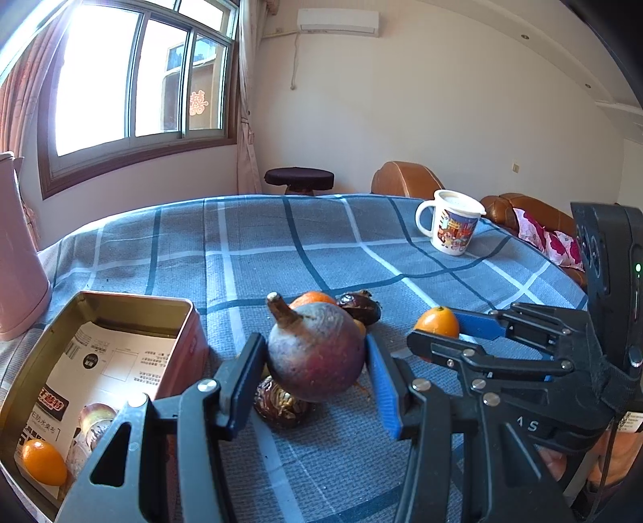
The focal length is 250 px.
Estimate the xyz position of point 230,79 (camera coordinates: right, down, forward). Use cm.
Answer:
(-74.4, -174.2, 157.4)

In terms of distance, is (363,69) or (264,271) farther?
(363,69)

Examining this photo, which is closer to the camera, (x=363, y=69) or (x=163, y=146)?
(x=163, y=146)

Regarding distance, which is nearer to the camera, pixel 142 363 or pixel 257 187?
pixel 142 363

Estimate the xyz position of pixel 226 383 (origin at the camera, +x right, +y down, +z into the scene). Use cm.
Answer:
(-3.1, 3.8, 7.8)

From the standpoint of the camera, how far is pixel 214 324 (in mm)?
215

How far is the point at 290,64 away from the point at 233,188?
4.655 ft

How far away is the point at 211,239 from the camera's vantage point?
0.324 meters

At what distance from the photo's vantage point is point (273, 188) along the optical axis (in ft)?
7.547

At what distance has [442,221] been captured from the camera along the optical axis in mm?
377

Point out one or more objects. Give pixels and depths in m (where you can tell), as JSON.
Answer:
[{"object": "purple fruit", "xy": [316, 354], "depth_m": 0.098}, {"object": "tin", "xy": [48, 342]}]

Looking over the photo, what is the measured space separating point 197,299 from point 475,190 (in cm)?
277.5

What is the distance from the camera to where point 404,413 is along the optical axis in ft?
0.220

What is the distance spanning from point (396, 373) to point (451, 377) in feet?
0.462

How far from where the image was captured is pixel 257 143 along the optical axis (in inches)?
87.46

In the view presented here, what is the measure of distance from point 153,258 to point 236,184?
216.9 centimetres

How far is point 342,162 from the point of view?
7.354ft

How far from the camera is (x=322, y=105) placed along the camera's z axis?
6.447ft
